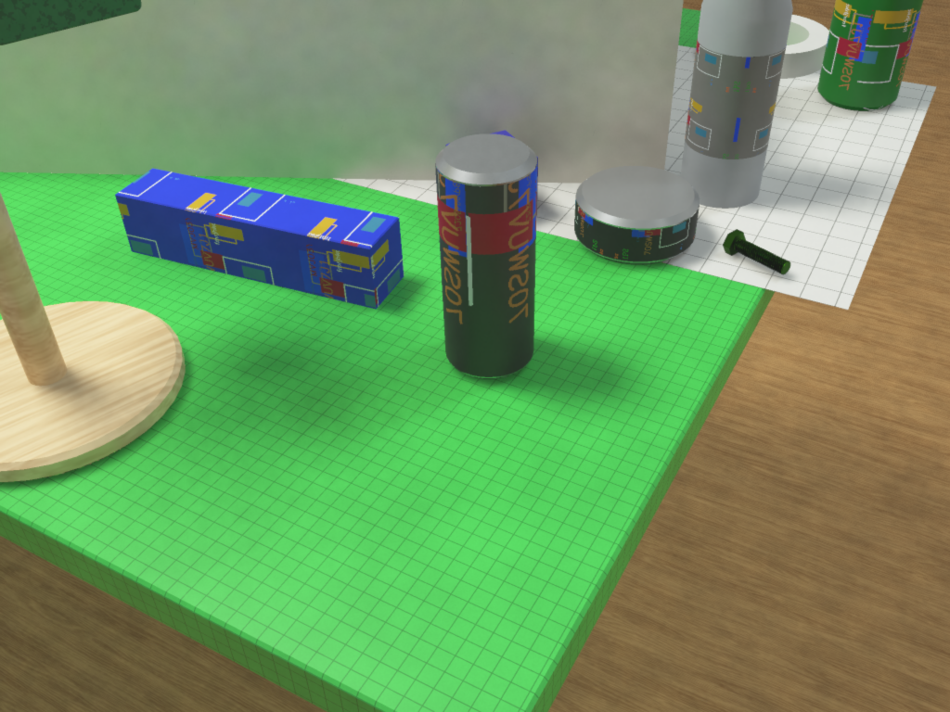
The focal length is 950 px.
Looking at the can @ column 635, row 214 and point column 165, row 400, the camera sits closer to point column 165, row 400.
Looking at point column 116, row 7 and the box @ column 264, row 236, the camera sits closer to point column 116, row 7.
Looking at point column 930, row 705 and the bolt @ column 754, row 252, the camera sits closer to the bolt @ column 754, row 252.
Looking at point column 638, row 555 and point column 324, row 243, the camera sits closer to point column 324, row 243.
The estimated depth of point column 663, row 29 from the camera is 65.8cm.
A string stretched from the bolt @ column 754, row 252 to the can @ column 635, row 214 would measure 8.5cm.
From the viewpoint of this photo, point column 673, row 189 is 65.5cm away.
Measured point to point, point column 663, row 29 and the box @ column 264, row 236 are 31.0cm apart.
